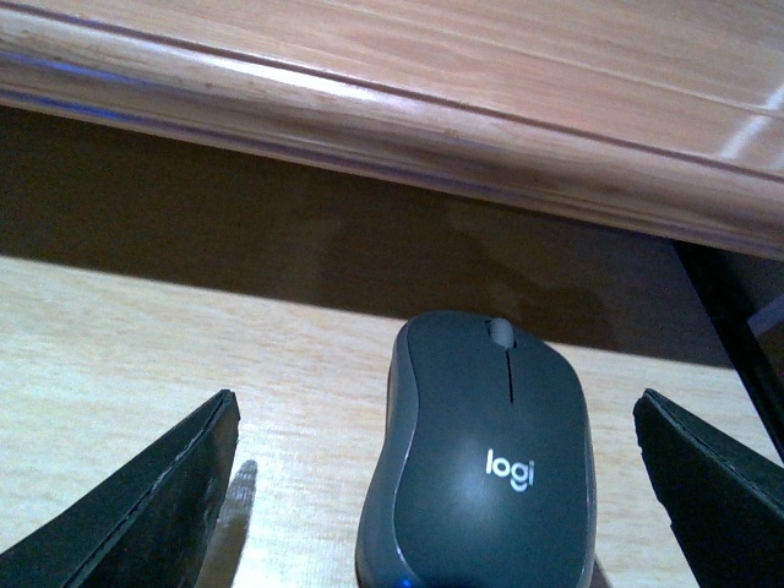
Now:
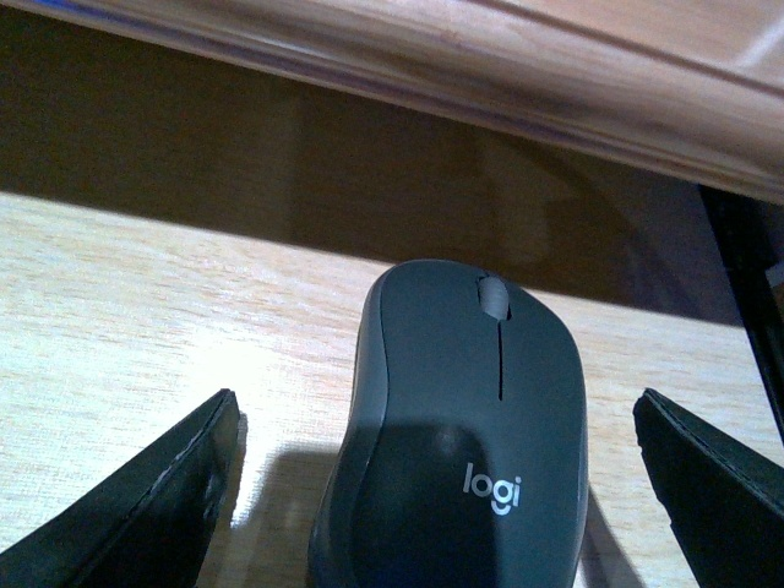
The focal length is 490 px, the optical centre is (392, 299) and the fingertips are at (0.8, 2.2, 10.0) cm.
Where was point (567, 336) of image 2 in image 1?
[566, 364]
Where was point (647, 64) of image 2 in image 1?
[596, 145]
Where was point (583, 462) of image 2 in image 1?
[589, 459]
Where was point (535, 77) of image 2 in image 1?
[515, 158]
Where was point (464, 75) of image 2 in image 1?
[461, 159]
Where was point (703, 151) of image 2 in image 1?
[653, 206]
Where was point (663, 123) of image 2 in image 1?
[616, 186]
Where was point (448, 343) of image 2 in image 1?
[466, 366]
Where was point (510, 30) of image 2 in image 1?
[493, 126]
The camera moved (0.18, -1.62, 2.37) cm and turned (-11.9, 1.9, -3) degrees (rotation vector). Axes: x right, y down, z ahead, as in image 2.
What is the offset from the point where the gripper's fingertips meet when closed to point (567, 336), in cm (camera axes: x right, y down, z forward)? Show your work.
In image 1: (566, 364)
Lens distortion: small
With the camera's turn undone = (566, 364) rotated by (11.9, -1.9, 3) degrees = (546, 270)
Disparity in y = 270 - 336 = -66 px
Pixels from centre = 270 - 299 = -29 px
Depth = (focal length × move down - pixels from centre × move ahead) / disparity = (490 × (-1.62) - (-29) × 2.37) / (-66) = (-793.8 - (-68.73)) / (-66) = -725.07 / (-66) = 11.0 cm
Right of the camera = (x - centre x) × depth / focal length = (567 - 392) × 11.0 / 490 = 3.9 cm
Down from the camera = (y - centre y) × depth / focal length = (336 - 299) × 11.0 / 490 = 0.8 cm
From the fingertips = (right, down, depth) - fingertips = (3.9, 0.8, 11.0) - (0.8, 2.2, 10.0) = (3.1, -1.4, 1.0) cm
Is that point where the fingertips would close? no
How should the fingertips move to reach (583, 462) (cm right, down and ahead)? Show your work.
In image 1: (589, 459)
Lens distortion: small
With the camera's turn undone = (589, 459) rotated by (11.9, -1.9, 3) degrees = (556, 360)
Disparity in y = 360 - 462 = -102 px
Pixels from centre = 360 - 299 = 61 px
Depth = (focal length × move down - pixels from centre × move ahead) / disparity = (490 × (-1.62) - 61 × 2.37) / (-102) = (-793.8 - 144.57) / (-102) = -938.37 / (-102) = 9.2 cm
Right of the camera = (x - centre x) × depth / focal length = (583 - 392) × 9.2 / 490 = 3.6 cm
Down from the camera = (y - centre y) × depth / focal length = (462 - 299) × 9.2 / 490 = 3.1 cm
From the fingertips = (right, down, depth) - fingertips = (3.6, 3.1, 9.2) - (0.8, 2.2, 10.0) = (2.8, 0.9, -0.8) cm
Is that point where the fingertips would close? maybe
